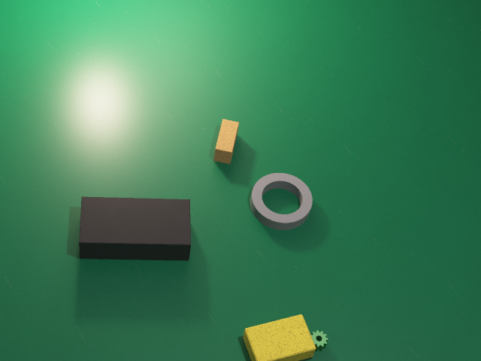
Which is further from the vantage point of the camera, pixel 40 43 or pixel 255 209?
pixel 40 43

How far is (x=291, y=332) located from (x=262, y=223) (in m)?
0.246

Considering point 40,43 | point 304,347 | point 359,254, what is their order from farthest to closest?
point 40,43, point 359,254, point 304,347

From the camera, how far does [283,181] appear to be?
71.21 inches

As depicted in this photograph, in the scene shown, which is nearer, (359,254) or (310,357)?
(310,357)

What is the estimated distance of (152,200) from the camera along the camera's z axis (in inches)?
67.43

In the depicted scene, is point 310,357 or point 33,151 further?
point 33,151

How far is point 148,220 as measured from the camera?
5.532 ft

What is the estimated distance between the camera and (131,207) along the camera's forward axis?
1.698 m

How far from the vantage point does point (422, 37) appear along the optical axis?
2.118 m

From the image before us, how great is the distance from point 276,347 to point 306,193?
13.11 inches

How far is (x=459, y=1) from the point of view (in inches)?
86.65

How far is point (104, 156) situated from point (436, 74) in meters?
0.733

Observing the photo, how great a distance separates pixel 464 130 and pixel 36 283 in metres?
0.906

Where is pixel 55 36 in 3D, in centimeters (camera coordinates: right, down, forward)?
(-38.0, -29.6, 199.4)

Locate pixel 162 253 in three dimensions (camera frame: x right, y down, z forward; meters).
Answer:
(-0.135, 0.127, 1.685)

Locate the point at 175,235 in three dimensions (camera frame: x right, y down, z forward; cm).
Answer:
(-11.2, 9.5, 167.4)

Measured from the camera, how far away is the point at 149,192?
70.33 inches

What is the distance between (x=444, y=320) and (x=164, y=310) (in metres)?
0.488

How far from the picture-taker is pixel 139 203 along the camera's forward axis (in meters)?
1.706

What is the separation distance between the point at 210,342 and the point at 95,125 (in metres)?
0.506

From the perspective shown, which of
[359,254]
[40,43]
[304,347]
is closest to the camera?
[304,347]

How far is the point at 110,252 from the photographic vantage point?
1673 millimetres
